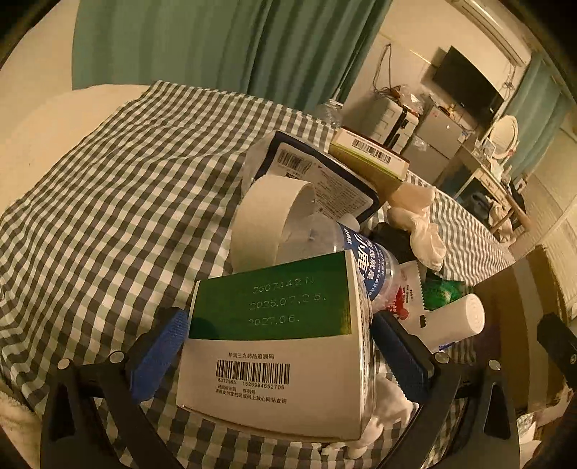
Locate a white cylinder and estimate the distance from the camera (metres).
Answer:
(454, 321), 0.116 metres

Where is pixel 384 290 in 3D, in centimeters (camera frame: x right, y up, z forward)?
(7.9, -3.3, 15.2)

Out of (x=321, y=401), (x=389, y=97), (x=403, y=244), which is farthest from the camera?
(x=389, y=97)

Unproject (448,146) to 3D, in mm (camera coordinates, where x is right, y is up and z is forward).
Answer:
(1271, 757, 1194)

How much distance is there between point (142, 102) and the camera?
0.880ft

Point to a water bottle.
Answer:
(364,260)

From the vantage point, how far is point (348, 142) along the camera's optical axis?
6.84 inches

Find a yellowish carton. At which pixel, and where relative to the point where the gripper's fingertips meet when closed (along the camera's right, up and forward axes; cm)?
(368,159), offset (7.6, 10.9, 3.8)

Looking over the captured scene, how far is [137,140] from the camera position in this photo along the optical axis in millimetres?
232

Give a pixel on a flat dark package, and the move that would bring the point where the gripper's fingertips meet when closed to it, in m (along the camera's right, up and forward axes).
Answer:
(325, 177), offset (0.041, 0.098, 0.063)

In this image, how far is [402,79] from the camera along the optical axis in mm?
1199

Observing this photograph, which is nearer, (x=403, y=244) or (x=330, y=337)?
(x=330, y=337)

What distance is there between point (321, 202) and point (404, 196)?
8.2cm

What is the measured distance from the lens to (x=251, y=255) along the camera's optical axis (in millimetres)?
132

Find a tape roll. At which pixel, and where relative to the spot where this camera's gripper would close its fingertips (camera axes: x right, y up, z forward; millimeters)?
(267, 217), offset (-7, 52, -3)

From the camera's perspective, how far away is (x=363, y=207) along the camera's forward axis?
0.642 ft

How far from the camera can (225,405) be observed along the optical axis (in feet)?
0.257

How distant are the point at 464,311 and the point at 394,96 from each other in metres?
1.721

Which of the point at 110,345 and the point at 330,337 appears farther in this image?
the point at 110,345

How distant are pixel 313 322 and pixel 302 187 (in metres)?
0.083

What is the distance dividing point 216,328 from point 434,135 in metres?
1.778

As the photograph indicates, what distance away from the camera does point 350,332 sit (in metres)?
0.077
